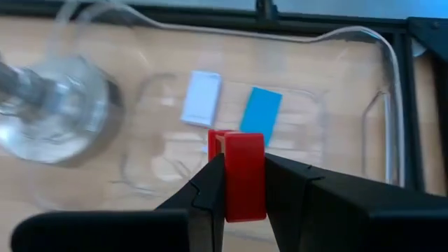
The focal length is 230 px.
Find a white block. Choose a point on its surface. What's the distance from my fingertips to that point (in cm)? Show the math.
Where the fingertips would meet: pixel (245, 164), depth ~ 10.9 cm
White block: pixel (201, 97), depth ~ 25.8 cm
Forward = object depth - fingertip depth = 25.8 - 10.9 = 14.9 cm
Right of the fingertips ~ -3.5 cm
Down from the fingertips ~ -5.0 cm
Total distance = sqrt(forward**2 + right**2 + down**2) = sqrt(14.9**2 + (-3.5)**2 + (-5.0)**2) = 16.1 cm
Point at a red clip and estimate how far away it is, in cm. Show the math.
Location: (244, 170)
Opposite edges: (235, 131), (238, 221)
Size in pixels = sqrt((238 - 235)**2 + (221 - 131)**2) = 90 px
Physical size ~ 3.5 cm
Depth = focal length * physical size / size in pixels = 230 * 3.5 / 90 = 8.9 cm
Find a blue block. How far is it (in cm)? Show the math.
Location: (260, 115)
Opposite edges: (244, 111), (276, 121)
Size in pixels = sqrt((276 - 244)**2 + (121 - 111)**2) = 34 px
Physical size ~ 3.6 cm
Depth = focal length * physical size / size in pixels = 230 * 3.6 / 34 = 24.4 cm
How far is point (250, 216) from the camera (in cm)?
8.8
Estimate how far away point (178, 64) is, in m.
0.292
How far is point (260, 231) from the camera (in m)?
0.240
